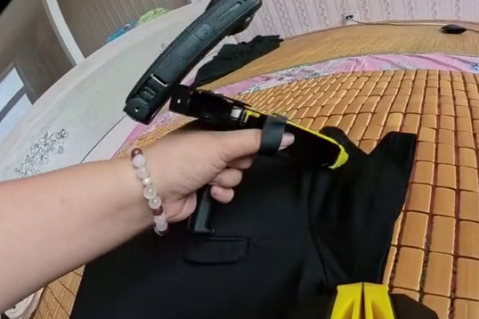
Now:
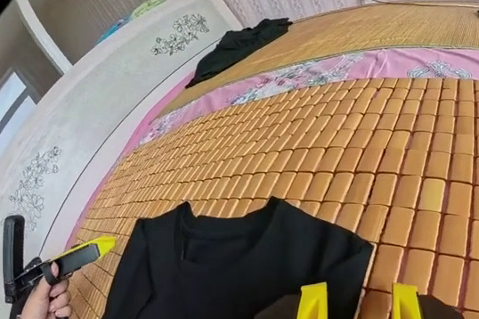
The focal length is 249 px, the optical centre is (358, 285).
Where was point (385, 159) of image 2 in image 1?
[363, 108]
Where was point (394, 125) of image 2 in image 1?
[369, 94]
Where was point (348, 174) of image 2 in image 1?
[338, 116]
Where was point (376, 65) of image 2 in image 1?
[356, 64]
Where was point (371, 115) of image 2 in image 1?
[353, 90]
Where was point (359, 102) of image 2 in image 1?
[344, 84]
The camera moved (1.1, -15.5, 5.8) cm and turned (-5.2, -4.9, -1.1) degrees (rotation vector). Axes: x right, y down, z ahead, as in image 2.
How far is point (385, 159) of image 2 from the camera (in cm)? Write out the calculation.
Match in image 1: (363, 108)
Lens distortion: too large to triangulate
Depth by eye ≈ 21.4 cm
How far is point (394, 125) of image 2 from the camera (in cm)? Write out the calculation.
Match in image 1: (369, 94)
Lens distortion: too large to triangulate
Depth by eye ≈ 23.7 cm
